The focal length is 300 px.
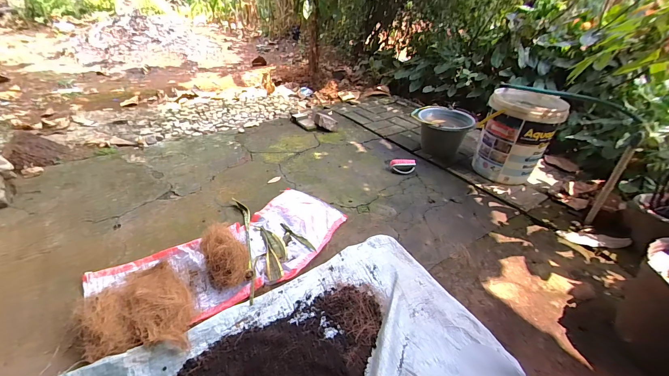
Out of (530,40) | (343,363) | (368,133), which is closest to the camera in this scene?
(343,363)

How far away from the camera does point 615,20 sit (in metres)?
2.02

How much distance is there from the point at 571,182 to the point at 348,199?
121.2cm

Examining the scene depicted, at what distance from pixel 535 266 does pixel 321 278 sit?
74.4 cm

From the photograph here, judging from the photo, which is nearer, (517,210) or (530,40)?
(517,210)

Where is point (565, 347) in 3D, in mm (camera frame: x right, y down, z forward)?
(612, 424, 806)

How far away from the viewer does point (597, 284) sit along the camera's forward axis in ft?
3.33

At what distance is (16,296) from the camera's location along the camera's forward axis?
819mm

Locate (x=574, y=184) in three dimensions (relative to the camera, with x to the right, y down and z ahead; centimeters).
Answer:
(124.9, -2.0, 158.7)

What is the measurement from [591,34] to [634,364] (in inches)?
89.81

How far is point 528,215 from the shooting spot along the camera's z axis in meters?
1.31

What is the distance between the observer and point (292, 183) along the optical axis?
1370 millimetres

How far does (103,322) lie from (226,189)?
0.69 meters

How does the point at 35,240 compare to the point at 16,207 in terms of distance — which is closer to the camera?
the point at 35,240

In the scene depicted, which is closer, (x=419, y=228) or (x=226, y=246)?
(x=226, y=246)

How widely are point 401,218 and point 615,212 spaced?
2.998ft

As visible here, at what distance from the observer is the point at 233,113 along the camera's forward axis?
208.1 centimetres

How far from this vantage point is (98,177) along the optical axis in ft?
4.34

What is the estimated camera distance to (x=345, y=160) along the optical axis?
1.61 meters

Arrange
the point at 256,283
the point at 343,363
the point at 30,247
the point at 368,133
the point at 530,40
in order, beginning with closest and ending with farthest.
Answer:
1. the point at 343,363
2. the point at 256,283
3. the point at 30,247
4. the point at 368,133
5. the point at 530,40

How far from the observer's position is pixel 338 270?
0.94 metres

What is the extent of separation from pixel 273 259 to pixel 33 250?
75.3cm

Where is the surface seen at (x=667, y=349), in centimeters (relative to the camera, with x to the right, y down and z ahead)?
(79.4, 38.6, 72.6)
